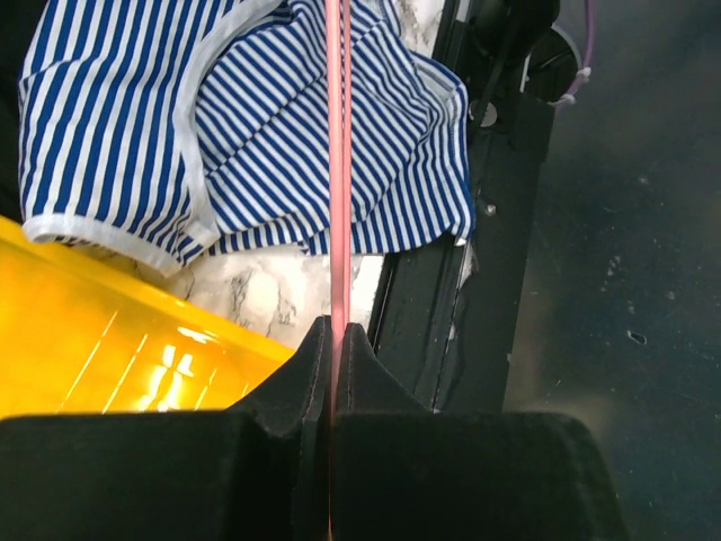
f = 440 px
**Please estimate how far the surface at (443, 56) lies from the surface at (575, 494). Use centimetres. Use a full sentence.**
distance from the surface at (443, 56) to the surface at (575, 494) is roughly 47.8 cm

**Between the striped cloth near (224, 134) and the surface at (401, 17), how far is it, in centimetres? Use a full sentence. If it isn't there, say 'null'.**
The estimated distance from the striped cloth near (224, 134) to the surface at (401, 17) is 22.8 cm.

